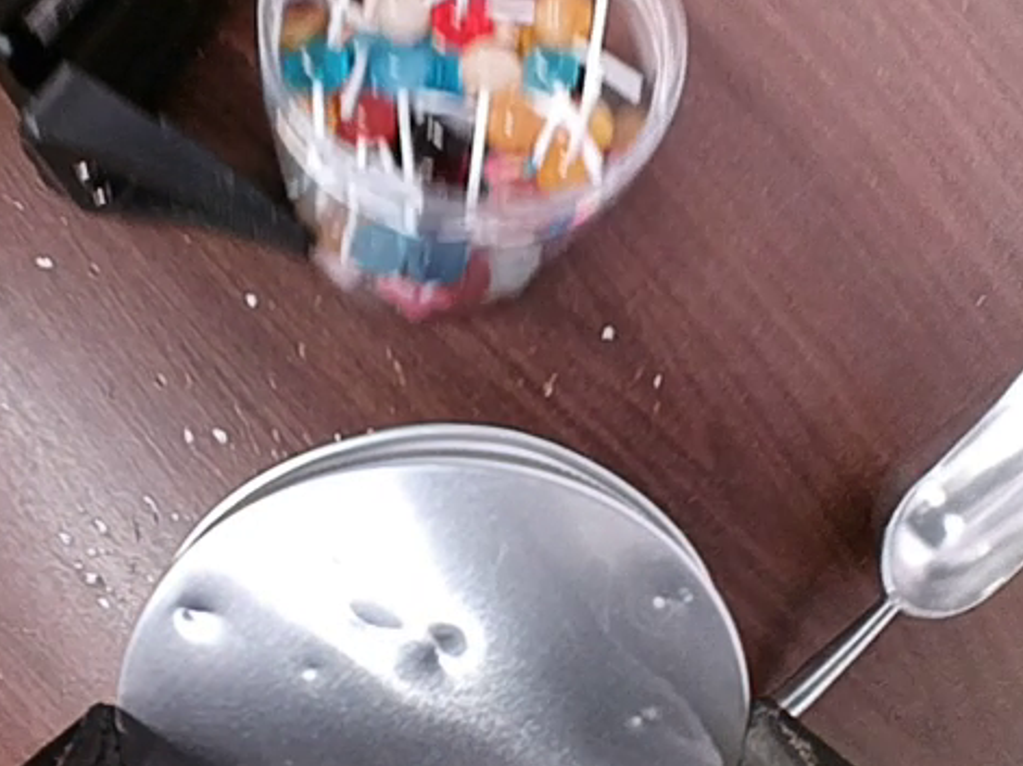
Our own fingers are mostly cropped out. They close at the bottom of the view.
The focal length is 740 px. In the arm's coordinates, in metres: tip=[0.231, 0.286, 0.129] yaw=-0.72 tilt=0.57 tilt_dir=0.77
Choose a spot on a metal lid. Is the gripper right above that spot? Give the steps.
Metal lid: at (422, 669)
Where the gripper would land: (433, 754)
Error right in the image: about -0.002 m
Error up in the image: about 0.017 m
Image right, in the arm's axes = (cos(yaw), sin(yaw)) = (cos(-0.72), sin(-0.72)) = (0.752, -0.659)
Image up, in the arm's axes = (-sin(yaw), cos(yaw)) = (0.659, 0.752)
Move = error right * image right + error up * image up = -0.002 * (0.752, -0.659) + 0.017 * (0.659, 0.752) = (0.010, 0.014) m
New position = tip + move = (0.231, 0.286) + (0.010, 0.014) = (0.241, 0.300) m
Distance to move = sqrt(0.010^2 + 0.014^2) = 0.017 m
Lined up (within 0.02 m)? 0.017 < 0.02, so yes
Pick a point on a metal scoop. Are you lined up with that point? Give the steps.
Metal scoop: at (987, 506)
Where the gripper would land: (433, 754)
Error right in the image: about 0.191 m
Error up in the image: about 0.017 m
Image right, in the arm's axes = (cos(yaw), sin(yaw)) = (cos(-0.72), sin(-0.72)) = (0.752, -0.659)
Image up, in the arm's axes = (-sin(yaw), cos(yaw)) = (0.659, 0.752)
Move = error right * image right + error up * image up = 0.191 * (0.752, -0.659) + 0.017 * (0.659, 0.752) = (0.155, -0.113) m
New position = tip + move = (0.231, 0.286) + (0.155, -0.113) = (0.386, 0.173) m
Distance to move = sqrt(0.155^2 + (-0.113)^2) = 0.192 m
Lined up (within 0.02 m)? 0.192 >= 0.02, so no
